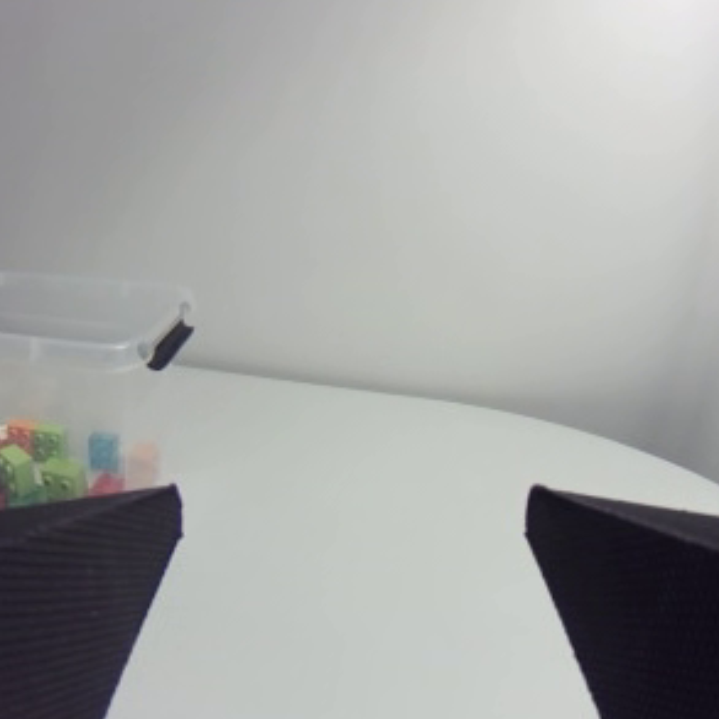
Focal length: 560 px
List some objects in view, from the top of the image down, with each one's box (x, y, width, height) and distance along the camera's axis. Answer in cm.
green toy block: [32, 422, 34, 39], 34.9 cm
blue toy block: [88, 432, 32, 42], 35.2 cm
green toy block: [39, 456, 47, 45], 36.3 cm

